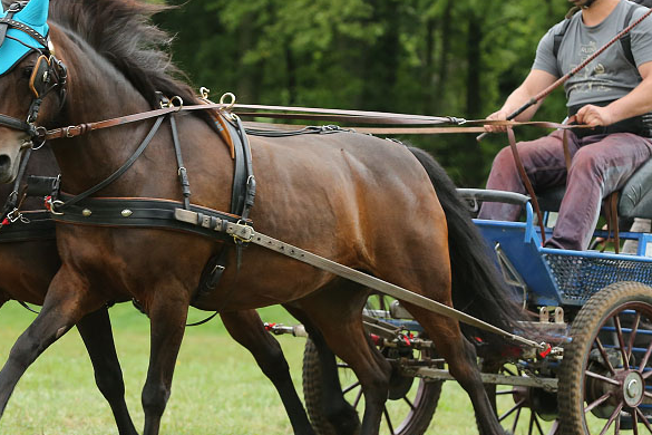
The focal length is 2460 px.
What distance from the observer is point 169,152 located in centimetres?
1081

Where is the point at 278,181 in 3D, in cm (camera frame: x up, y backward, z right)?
(17, -1156, -23)

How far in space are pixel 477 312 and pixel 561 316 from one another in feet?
1.71

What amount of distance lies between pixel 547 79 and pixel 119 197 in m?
4.60

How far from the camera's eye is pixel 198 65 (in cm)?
4416

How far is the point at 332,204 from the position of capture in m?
11.9

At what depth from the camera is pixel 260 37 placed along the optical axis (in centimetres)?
4294

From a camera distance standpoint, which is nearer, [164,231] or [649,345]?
[164,231]

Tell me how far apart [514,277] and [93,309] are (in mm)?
3369

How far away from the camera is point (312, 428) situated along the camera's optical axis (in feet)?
44.4

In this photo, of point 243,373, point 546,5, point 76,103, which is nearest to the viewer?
point 76,103

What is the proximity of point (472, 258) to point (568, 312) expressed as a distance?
1.21 metres

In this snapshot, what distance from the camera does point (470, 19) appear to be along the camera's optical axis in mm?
44747

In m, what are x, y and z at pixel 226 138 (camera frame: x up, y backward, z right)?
(0.36, -11.20, -0.45)

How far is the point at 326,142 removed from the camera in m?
12.6

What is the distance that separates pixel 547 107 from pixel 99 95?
27.9 meters

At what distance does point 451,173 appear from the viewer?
1588 inches

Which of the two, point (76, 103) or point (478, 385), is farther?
point (478, 385)

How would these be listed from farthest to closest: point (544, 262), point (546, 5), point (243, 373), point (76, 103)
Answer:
point (546, 5) > point (243, 373) > point (544, 262) > point (76, 103)

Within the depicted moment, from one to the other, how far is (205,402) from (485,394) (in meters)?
6.28

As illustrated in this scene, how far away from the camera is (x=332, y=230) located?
39.1 ft

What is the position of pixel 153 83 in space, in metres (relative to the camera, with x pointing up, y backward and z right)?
(0.61, -11.17, -0.79)

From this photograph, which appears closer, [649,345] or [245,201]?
[245,201]
